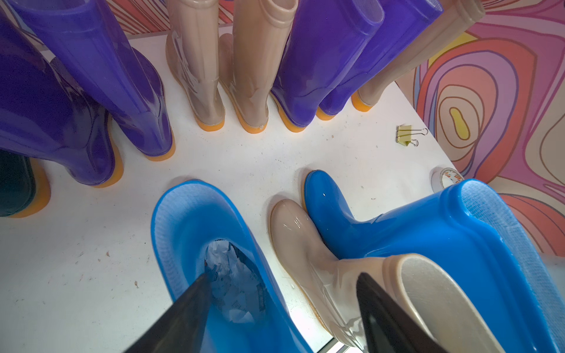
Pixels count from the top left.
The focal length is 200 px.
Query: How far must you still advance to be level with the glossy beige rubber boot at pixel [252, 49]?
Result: 24.1 centimeters
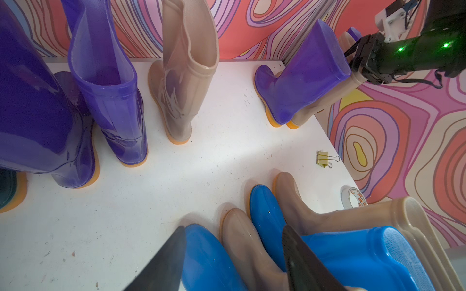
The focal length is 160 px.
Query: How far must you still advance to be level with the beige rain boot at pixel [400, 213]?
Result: 9.9 centimeters
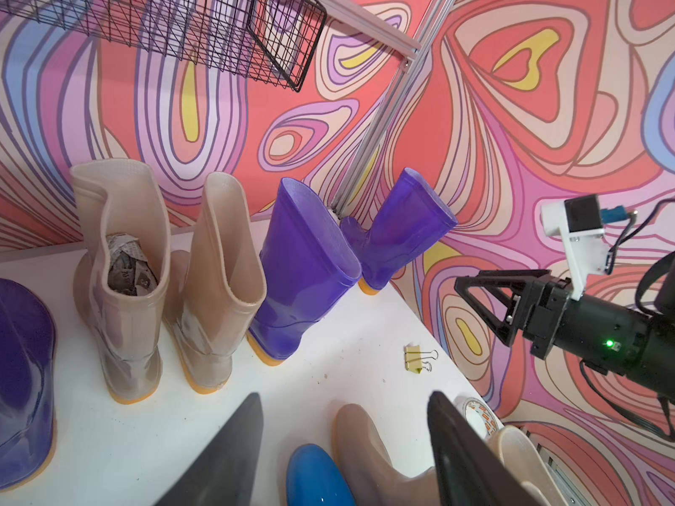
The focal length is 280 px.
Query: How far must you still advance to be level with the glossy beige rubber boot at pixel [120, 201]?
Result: 19.5 centimeters
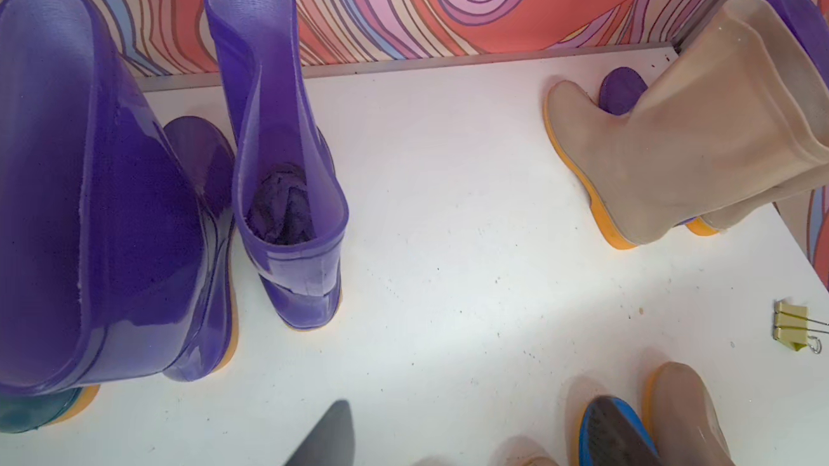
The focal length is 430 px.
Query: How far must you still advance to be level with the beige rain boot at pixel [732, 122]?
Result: 29.3 centimeters
